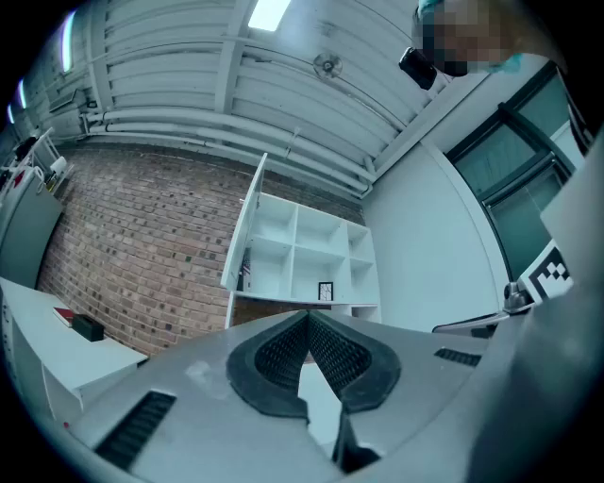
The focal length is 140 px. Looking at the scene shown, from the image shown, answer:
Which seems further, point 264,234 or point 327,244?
point 327,244

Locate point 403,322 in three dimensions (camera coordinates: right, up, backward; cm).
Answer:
(86.6, -71.6, -100.1)

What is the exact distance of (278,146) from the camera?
1214mm

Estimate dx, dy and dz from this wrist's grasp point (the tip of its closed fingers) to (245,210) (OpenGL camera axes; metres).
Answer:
(-0.217, 0.160, -0.371)

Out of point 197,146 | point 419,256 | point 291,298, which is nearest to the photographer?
point 291,298

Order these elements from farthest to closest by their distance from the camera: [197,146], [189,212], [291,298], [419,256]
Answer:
[197,146] > [419,256] > [189,212] > [291,298]

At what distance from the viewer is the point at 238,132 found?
1.139m

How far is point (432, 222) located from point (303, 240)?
1141mm

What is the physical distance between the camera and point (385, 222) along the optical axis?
146.7 cm

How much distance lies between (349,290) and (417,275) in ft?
2.284

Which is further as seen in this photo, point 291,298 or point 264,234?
point 264,234

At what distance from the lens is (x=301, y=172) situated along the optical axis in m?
1.430

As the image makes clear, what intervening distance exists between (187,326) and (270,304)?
55.4cm

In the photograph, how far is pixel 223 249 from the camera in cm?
92.7

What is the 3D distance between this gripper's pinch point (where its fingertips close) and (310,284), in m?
0.961

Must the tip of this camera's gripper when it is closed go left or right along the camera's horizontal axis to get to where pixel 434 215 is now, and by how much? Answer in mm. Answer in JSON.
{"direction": "right", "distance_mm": 1115}

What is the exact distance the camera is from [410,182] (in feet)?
4.059

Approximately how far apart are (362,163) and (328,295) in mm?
1692

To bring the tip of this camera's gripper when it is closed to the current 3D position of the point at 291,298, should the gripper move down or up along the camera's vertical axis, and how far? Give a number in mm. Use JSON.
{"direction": "down", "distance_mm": 242}

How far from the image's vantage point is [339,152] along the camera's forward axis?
1571 mm

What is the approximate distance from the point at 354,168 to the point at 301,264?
3.628 ft

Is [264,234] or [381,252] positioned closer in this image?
[264,234]

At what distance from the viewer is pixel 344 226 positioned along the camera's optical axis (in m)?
1.096

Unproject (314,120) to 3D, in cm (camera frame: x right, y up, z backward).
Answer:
(10.7, 127.9, -124.1)

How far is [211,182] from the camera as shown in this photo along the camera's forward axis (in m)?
1.088

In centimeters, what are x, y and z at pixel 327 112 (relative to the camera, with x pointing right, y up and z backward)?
(24.0, 132.4, -116.6)

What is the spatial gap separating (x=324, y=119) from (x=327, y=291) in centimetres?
168.2
